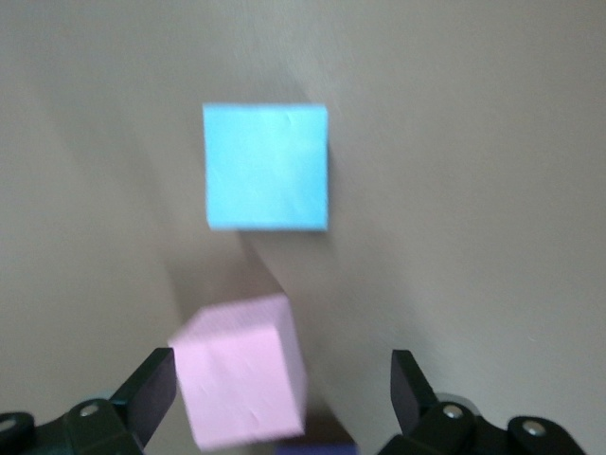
Measured across, the light blue block located at <266, 149> comes to 6.1cm.
The camera sees the light blue block located at <266, 149> at a depth of 18.3cm.
Relative to the camera, the pink cube sits at a depth of 19.6cm.
